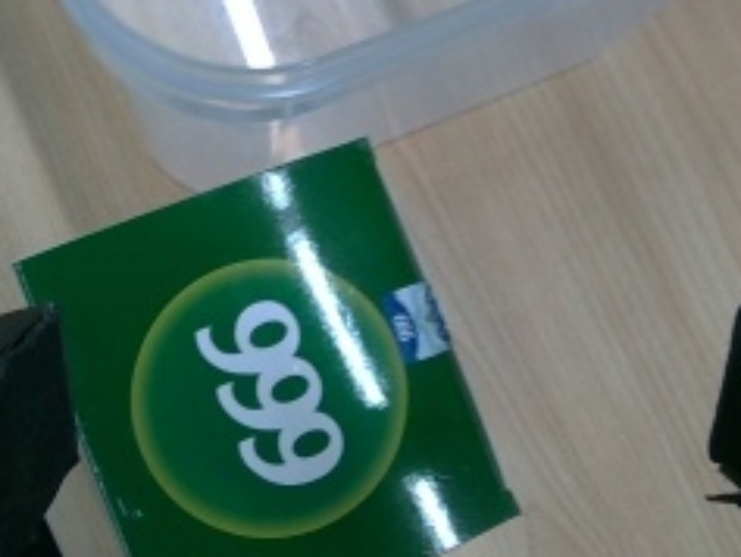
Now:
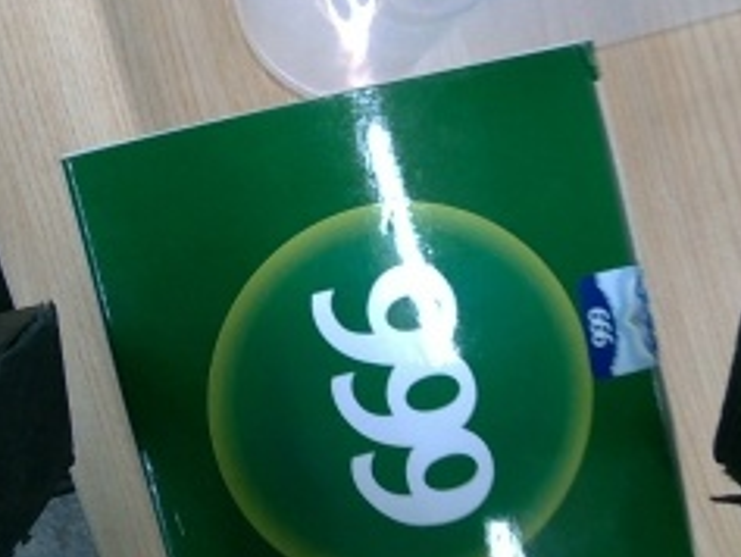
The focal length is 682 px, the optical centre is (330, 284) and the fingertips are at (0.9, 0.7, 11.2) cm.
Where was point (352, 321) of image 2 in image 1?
[226, 346]
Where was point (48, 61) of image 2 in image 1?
out of view
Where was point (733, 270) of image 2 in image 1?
[567, 281]
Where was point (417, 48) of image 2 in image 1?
[265, 148]
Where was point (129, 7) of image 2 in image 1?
[57, 143]
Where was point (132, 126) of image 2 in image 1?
[67, 233]
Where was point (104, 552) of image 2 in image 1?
out of view
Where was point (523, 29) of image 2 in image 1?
[365, 118]
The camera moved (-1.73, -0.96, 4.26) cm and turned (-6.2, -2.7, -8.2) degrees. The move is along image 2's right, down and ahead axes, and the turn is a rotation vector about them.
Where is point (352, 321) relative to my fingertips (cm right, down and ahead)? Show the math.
Same point in image 1: (226, 346)
Lens distortion: small
Corrected for the turn = (226, 346) rotated by (6.2, 2.7, 8.2) degrees = (256, 259)
Parallax in x = 256 - 352 = -96 px
Pixels from centre = 256 - 330 = -74 px
Depth = (focal length * move right - pixels from centre * move ahead) / parallax = (682 * (-1.73) - (-74) * 4.26) / (-96) = (-1179.86 - (-315.24)) / (-96) = -864.62 / (-96) = 9.0 cm
Right of the camera = (x - centre x) * depth / focal length = (352 - 330) * 9.0 / 682 = 0.3 cm
Down from the camera = (y - centre y) * depth / focal length = (321 - 284) * 9.0 / 682 = 0.5 cm
Offset = (right, down, depth) - fingertips = (0.3, 0.5, 9.0) - (0.9, 0.7, 11.2) = (-0.6, -0.2, -2.2) cm
Is that point where the fingertips would close? yes
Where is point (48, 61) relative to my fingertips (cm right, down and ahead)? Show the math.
Same point in image 1: out of view, so can't triangulate
Depth by eye ~ 16.4 cm
Right of the camera = (x - centre x) * depth / focal length = (48 - 330) * 16.4 / 682 = -6.8 cm
Down from the camera = (y - centre y) * depth / focal length = (61 - 284) * 16.4 / 682 = -5.4 cm
Offset = (right, down, depth) - fingertips = (-6.8, -5.4, 16.4) - (0.9, 0.7, 11.2) = (-7.7, -6.1, 5.2) cm
Is that point where the fingertips would close? no
